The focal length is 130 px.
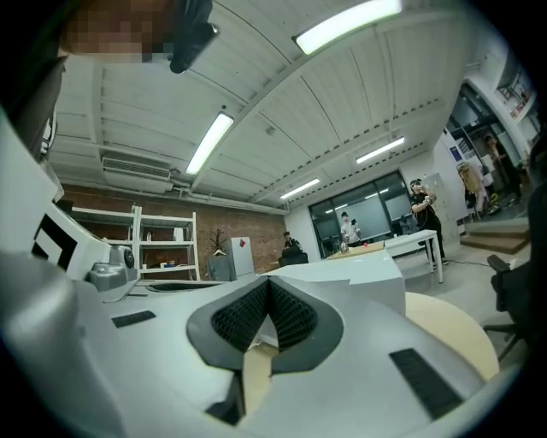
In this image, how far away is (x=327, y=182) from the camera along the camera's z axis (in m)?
4.162

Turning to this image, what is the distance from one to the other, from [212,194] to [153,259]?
2.284 meters

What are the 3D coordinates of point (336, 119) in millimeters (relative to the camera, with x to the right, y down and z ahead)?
(1118, -1650, 1787)

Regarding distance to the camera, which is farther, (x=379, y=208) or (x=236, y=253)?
(x=379, y=208)

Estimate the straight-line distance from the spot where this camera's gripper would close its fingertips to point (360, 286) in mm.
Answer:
194

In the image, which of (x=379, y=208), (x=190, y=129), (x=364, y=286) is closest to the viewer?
(x=364, y=286)

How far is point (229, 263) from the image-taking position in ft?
8.544

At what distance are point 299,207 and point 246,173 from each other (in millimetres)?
2932

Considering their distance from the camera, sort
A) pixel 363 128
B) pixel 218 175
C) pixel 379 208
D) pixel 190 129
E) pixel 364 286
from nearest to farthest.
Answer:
pixel 364 286
pixel 190 129
pixel 363 128
pixel 218 175
pixel 379 208

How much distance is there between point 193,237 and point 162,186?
48.39 inches

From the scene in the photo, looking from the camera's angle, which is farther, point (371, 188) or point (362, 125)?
point (371, 188)

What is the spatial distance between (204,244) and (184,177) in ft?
5.344

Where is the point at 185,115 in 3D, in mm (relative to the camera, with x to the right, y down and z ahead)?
(-1168, -1371, 1310)

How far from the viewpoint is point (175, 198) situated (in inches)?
99.21

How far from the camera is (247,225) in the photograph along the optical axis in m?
4.031

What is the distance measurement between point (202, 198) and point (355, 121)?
3.579m

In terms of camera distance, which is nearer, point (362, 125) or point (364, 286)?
point (364, 286)

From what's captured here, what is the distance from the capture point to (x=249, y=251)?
3.022 m

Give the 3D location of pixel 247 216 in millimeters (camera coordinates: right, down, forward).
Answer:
(-778, 52, 4160)

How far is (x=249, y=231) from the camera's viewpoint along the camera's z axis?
401.5 cm

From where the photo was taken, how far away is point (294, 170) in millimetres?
3183

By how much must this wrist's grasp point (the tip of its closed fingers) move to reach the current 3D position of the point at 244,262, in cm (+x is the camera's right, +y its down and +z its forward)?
(-61.6, 101.8, 271.2)

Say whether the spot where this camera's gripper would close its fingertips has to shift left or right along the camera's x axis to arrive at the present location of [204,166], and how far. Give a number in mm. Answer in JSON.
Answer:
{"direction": "left", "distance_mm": 1205}

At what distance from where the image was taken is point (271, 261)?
426.4cm

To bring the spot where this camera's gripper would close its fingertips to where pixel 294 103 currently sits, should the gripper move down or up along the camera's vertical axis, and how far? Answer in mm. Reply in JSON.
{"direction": "up", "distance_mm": 1641}

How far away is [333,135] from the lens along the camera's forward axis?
85.03 inches

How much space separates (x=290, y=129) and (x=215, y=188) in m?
2.395
